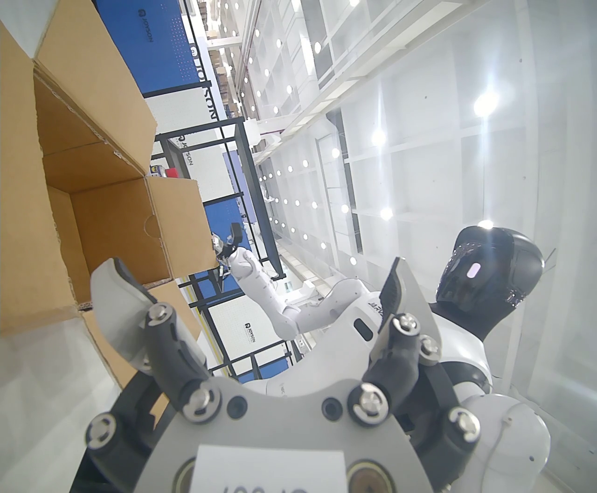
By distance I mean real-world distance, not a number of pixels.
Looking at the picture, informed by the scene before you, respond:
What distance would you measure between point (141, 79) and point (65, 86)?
3108mm

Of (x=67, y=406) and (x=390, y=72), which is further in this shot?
(x=390, y=72)

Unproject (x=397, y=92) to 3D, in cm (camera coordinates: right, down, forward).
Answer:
(171.2, -241.8, 328.7)

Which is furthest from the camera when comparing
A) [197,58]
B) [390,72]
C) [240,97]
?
[240,97]

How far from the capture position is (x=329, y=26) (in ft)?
12.266

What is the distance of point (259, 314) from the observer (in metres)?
3.576

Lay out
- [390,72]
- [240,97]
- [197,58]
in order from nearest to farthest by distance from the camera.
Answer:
[197,58] → [390,72] → [240,97]

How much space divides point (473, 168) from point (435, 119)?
0.843 metres

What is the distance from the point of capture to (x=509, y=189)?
2386 mm

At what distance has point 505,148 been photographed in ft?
7.533

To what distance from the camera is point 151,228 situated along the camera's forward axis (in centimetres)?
45.7

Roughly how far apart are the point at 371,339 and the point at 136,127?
1.953ft

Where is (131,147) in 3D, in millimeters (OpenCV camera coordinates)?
(-267, -179, 375)

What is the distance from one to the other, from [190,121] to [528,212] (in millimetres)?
3984

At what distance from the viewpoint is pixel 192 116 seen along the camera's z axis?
2.577 meters

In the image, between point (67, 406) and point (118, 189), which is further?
point (118, 189)

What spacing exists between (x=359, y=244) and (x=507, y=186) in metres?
3.062

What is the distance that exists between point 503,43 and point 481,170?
1.300m

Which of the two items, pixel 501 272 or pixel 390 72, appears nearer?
pixel 501 272

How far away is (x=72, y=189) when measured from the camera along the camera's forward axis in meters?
0.416

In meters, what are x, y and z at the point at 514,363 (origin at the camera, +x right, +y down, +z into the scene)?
(2.918, 1.436, 2.601)

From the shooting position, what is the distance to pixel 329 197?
5.867 meters

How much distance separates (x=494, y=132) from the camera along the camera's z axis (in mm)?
2341
